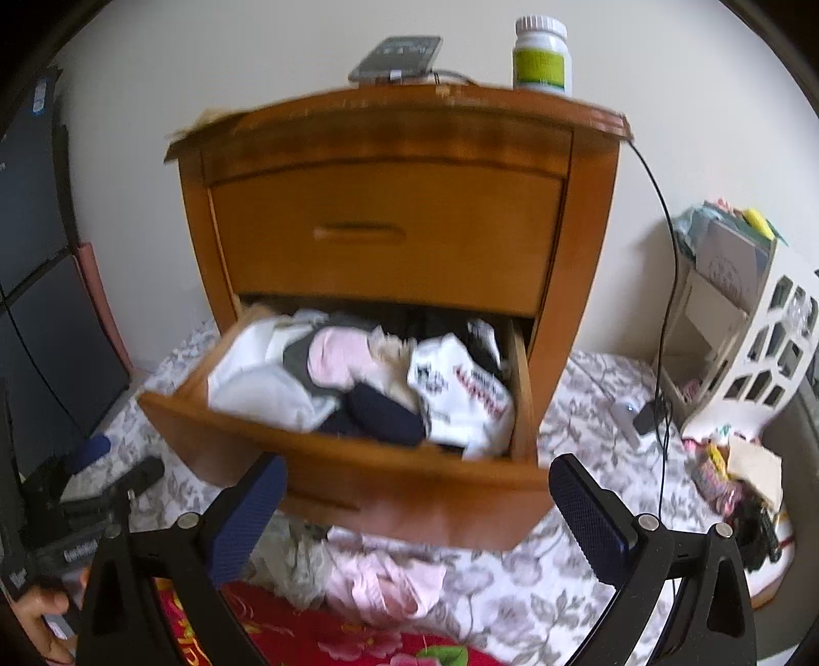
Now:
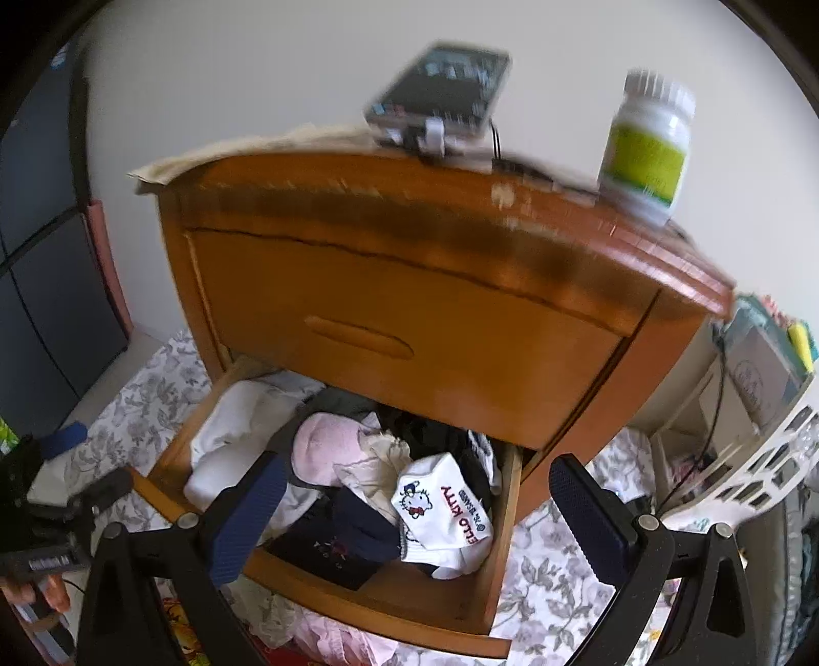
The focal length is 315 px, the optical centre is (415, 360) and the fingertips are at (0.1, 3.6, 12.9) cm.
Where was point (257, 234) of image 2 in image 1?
[272, 170]
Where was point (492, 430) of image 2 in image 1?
[483, 302]
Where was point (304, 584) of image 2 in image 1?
[337, 447]
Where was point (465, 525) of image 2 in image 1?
[483, 397]
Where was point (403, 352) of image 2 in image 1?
[395, 237]
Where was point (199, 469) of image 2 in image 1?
[217, 394]
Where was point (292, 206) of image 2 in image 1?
[302, 138]
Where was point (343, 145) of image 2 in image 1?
[338, 89]
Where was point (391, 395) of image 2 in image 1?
[391, 287]
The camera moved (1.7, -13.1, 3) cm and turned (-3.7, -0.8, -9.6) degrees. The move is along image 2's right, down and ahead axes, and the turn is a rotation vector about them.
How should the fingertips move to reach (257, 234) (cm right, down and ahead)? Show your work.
Same point in image 1: (272, 170)
Lens distortion: too large to triangulate
Depth by eye ≈ 20.9 cm
Right of the camera ≈ -12.3 cm
Down from the camera ≈ -9.9 cm
From the fingertips = (right, down, depth) − fingertips = (-12.3, -9.9, 20.9) − (0.1, 3.6, 12.9) = (-12.4, -13.5, 8.0) cm
Between the fingers? no
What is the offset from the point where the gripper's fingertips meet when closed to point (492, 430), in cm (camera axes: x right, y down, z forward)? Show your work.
Same point in image 1: (483, 302)
Lens distortion: small
Corrected for the turn = (483, 302) rotated by (3.7, 0.8, 9.6) degrees = (499, 293)
Shift in y = 293 − 430 = -137 px
Pixels from centre = 293 − 360 = -67 px
Depth = (focal length × move down − pixels from centre × move ahead) ÷ shift = (315 × (-13.1) − (-67) × 3) ÷ (-137) = (-4126.5 − (-201)) ÷ (-137) = -3925.5 ÷ (-137) = 28.7 cm
Right of the camera ≈ 7.3 cm
Down from the camera ≈ 6.6 cm
From the fingertips = (right, down, depth) − fingertips = (7.3, 6.6, 28.7) − (0.1, 3.6, 12.9) = (7.2, 3.0, 15.8) cm
Between the fingers? no
